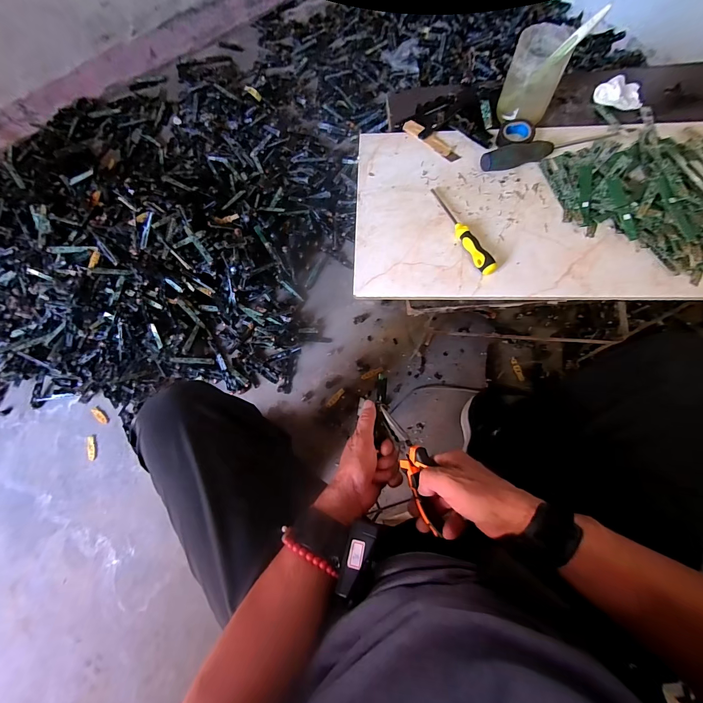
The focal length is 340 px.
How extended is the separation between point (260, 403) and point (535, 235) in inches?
27.31

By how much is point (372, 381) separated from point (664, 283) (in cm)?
58.5

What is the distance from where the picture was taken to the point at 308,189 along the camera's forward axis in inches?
39.73

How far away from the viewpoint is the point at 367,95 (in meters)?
1.103

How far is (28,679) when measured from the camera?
0.694m

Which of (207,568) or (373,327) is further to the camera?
(373,327)

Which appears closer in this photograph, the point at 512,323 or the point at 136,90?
the point at 512,323

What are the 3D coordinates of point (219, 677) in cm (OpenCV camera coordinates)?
(-10.8, 26.6, 27.6)

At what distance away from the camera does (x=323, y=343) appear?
2.968ft

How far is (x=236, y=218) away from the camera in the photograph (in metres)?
0.906

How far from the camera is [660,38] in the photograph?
3.025ft

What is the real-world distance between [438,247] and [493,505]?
330 mm

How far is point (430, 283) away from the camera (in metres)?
0.458

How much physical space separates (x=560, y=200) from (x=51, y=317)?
113.6cm

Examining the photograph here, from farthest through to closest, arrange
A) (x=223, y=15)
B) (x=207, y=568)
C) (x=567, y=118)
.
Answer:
(x=223, y=15)
(x=567, y=118)
(x=207, y=568)

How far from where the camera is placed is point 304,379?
0.878 meters

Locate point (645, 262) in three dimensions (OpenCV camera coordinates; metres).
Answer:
(0.387, -0.117, 0.445)

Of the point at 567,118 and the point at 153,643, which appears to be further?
the point at 153,643

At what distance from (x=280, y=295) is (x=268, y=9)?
1.136m

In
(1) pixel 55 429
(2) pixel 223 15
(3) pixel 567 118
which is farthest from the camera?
(2) pixel 223 15

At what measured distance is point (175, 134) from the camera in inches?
44.32

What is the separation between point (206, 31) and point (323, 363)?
1.269 m

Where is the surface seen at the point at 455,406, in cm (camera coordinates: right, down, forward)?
(25.9, 13.6, 83.8)
